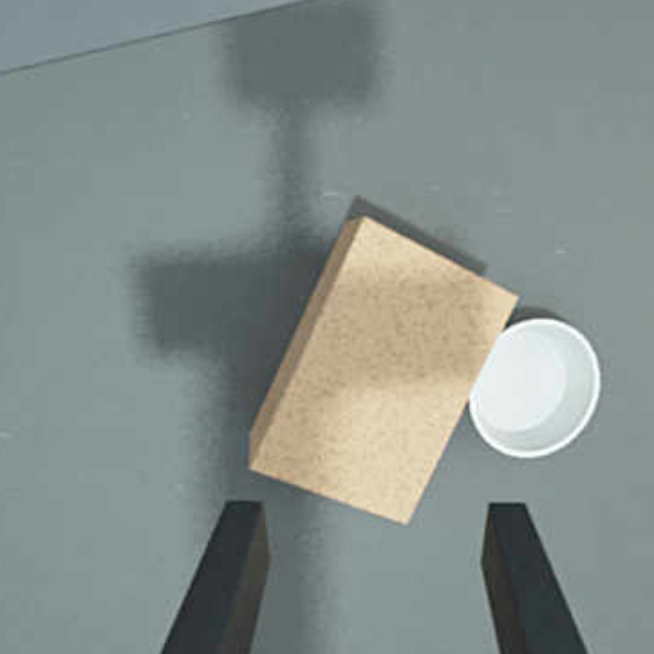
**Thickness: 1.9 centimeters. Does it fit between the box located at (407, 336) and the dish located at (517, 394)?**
No

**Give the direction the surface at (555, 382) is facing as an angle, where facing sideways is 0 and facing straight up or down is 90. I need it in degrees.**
89°

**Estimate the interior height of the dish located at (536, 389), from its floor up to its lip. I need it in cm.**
2.0 centimeters

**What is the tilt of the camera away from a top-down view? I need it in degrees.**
10°

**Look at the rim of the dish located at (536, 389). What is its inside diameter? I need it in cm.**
7.7 centimeters

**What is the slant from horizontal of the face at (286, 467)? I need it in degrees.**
0°

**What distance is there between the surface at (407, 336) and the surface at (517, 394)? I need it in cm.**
11.2 centimeters

